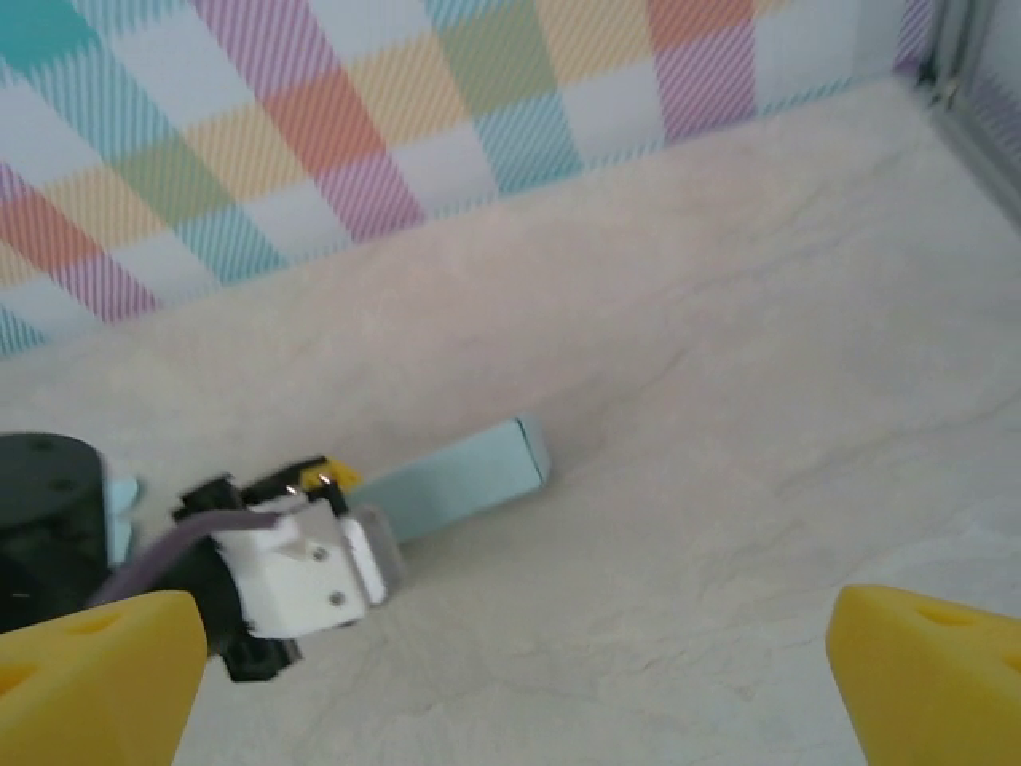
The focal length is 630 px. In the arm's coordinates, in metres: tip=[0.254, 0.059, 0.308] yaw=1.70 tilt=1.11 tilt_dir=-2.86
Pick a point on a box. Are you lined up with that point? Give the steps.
Box: at (463, 479)
Going straight down, the gripper lands: below the picture
Gap right in the picture ≈ -0.101 m
Gap up in the picture ≈ 0.154 m
Picture right, in the arm's axes = (cos(yaw), sin(yaw)) = (cos(1.70), sin(1.70)) = (-0.129, 0.992)
Picture up, in the arm's axes = (-sin(yaw), cos(yaw)) = (-0.992, -0.129)
Move = gap right × picture right + gap up × picture up = -0.101 × (-0.129, 0.992) + 0.154 × (-0.992, -0.129) = (-0.140, -0.120) m
New position = tip + move = (0.254, 0.059) + (-0.140, -0.120) = (0.114, -0.061) m
Distance to move = √((-0.140)² + (-0.120)²) = 0.184 m
Lined up (within 0.02 m)? 0.184 ≥ 0.02, so no
